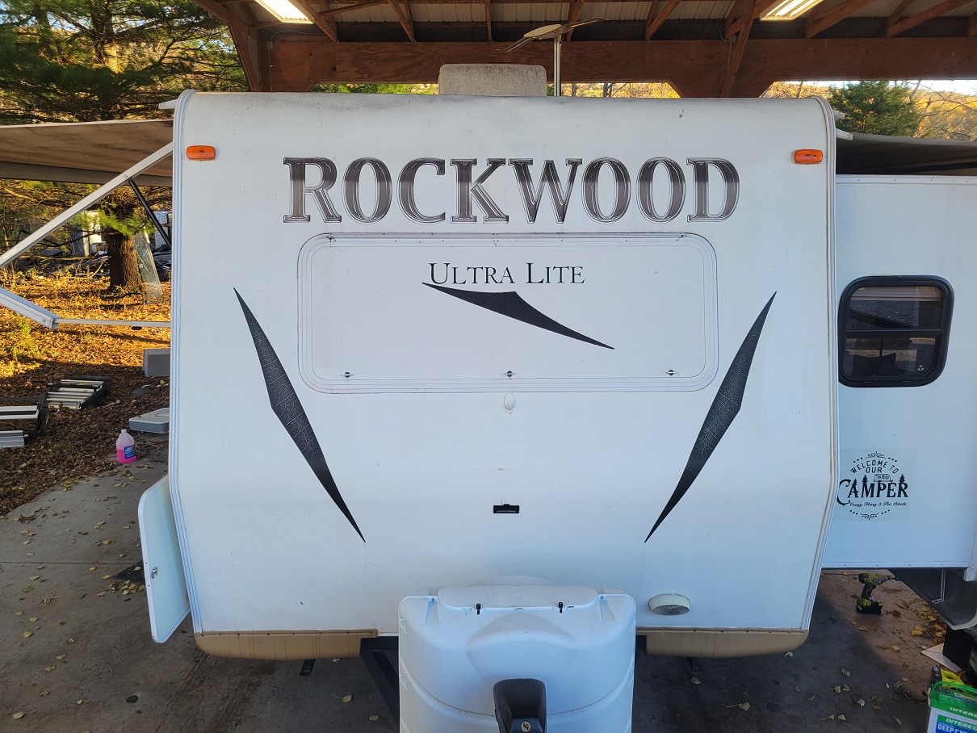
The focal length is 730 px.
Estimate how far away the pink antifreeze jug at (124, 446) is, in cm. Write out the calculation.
Edges: (124, 428), (126, 463)
Physical span ≈ 31.5 cm
Span in pixels = √((126 - 124)² + (463 - 428)²) = 35 px
Depth = focal length × physical span / span in pixels = 730 × 31.5 / 35 = 657.0 cm
